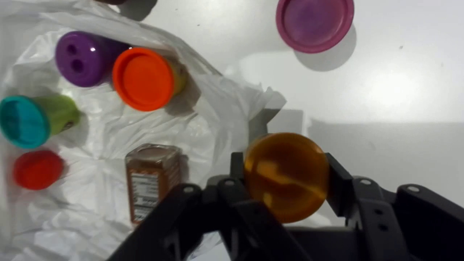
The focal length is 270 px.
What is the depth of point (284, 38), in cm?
18.6
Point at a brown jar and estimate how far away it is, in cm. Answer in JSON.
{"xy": [152, 181], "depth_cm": 25.2}
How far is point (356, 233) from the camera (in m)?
0.09
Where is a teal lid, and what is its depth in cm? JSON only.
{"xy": [25, 121], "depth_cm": 25.1}
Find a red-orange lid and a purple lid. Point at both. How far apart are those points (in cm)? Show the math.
Red-orange lid: at (145, 79), depth ~ 21.7 cm
Purple lid: at (81, 59), depth ~ 21.6 cm
Offset in the image plane ~ 5.4 cm
Depth offset = 21.7 - 21.6 = 0.1 cm
Distance = sqrt(offset in the image plane**2 + depth offset**2) = sqrt(5.4**2 + 0.1**2) = 5.4 cm
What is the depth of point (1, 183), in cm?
26.6
